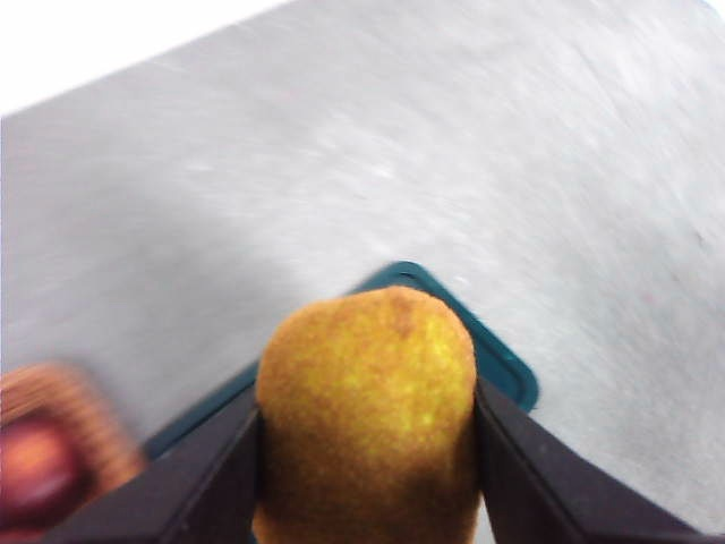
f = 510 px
Question: what depth is the spot at pixel <547, 338> at
I need it in mm. A rough figure will do. Answer in JSON.
Answer: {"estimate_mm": 436}

Question: Find a dark tray and give the pixel. Answer in JSON.
Answer: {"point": [500, 368]}

